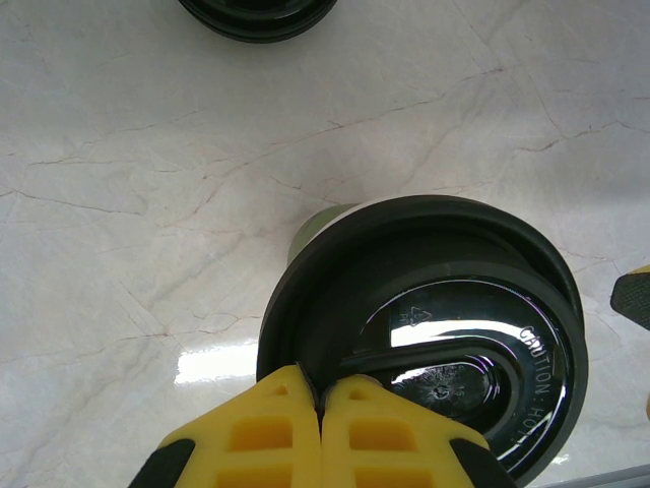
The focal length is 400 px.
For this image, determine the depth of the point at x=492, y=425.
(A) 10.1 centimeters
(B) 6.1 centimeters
A
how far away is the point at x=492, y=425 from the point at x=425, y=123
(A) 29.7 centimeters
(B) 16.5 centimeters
B
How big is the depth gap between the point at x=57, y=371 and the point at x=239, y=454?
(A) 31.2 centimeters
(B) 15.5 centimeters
B
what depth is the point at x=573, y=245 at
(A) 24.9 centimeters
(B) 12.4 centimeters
A
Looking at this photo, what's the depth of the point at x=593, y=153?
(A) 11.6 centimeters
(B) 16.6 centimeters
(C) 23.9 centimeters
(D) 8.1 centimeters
C
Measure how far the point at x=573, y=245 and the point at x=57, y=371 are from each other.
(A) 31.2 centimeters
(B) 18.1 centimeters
A
